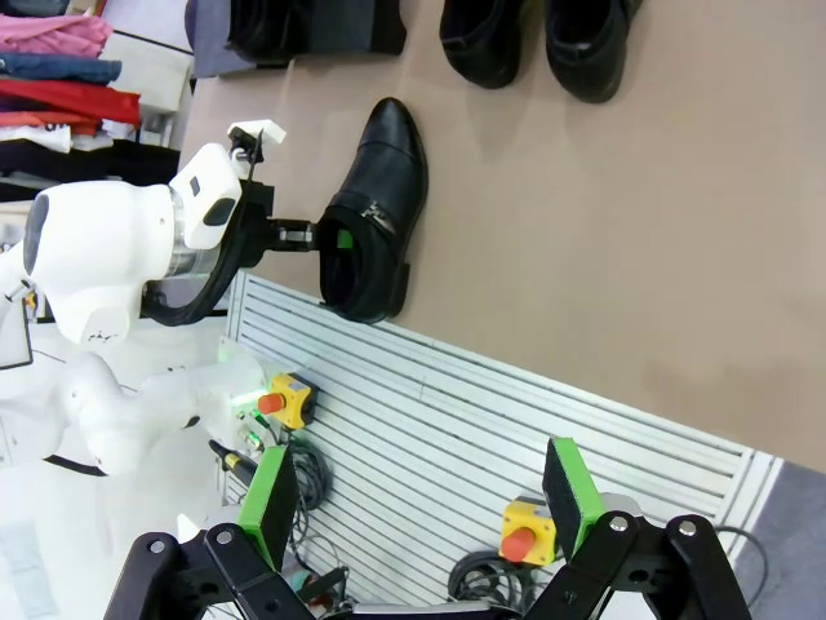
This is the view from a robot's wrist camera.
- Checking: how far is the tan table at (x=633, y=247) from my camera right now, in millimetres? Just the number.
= 420
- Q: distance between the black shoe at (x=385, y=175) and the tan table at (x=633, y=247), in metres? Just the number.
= 0.279
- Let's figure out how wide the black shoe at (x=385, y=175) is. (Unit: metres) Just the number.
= 0.103
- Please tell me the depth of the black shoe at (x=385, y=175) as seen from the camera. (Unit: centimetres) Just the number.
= 51.4
